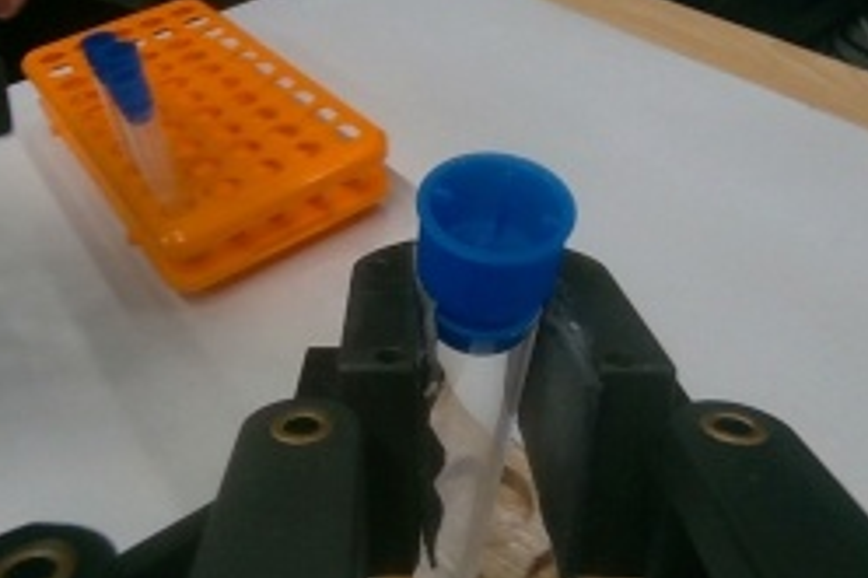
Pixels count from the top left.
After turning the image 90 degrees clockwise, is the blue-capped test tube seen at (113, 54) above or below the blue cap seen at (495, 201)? Above
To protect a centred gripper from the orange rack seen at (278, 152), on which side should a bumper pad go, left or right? Left
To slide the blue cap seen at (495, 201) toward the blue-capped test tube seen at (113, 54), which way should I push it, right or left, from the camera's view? Left
